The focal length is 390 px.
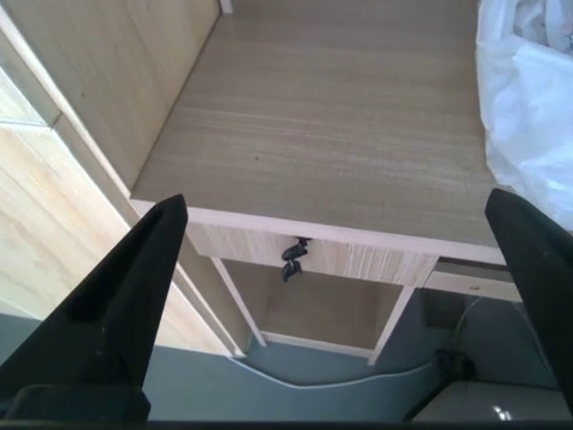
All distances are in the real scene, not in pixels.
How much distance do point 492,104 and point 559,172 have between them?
0.085m

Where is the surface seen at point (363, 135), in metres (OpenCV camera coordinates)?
(0.085, -0.086, 0.423)

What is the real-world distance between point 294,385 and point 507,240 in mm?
933

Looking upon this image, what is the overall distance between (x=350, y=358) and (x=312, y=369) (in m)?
0.100

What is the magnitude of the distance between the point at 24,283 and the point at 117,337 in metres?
0.700

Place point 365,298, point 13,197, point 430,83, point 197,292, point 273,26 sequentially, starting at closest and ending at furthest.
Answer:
point 13,197
point 430,83
point 273,26
point 197,292
point 365,298

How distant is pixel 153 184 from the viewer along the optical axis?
404 millimetres

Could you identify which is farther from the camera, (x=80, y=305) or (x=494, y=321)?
(x=494, y=321)

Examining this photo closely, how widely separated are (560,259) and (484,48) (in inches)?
13.30

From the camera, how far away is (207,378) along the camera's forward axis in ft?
3.192

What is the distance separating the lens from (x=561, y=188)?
1.018 feet

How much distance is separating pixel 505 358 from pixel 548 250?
3.404 ft

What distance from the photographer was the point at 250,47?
51.4 centimetres

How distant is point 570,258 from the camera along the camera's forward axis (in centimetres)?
9.2

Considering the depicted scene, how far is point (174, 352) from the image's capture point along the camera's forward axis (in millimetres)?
1012

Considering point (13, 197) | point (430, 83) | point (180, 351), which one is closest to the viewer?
point (13, 197)

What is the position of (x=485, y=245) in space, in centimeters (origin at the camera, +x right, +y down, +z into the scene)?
(18.0, 2.8, 34.4)

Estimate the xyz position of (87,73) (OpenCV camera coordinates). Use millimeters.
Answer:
(-160, -114, 317)

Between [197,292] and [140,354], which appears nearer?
[140,354]

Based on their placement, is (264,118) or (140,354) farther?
(264,118)

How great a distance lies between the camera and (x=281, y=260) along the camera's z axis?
0.487 m

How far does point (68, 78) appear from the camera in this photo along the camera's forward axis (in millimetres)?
298

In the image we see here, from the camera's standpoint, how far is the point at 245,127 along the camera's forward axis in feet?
1.438
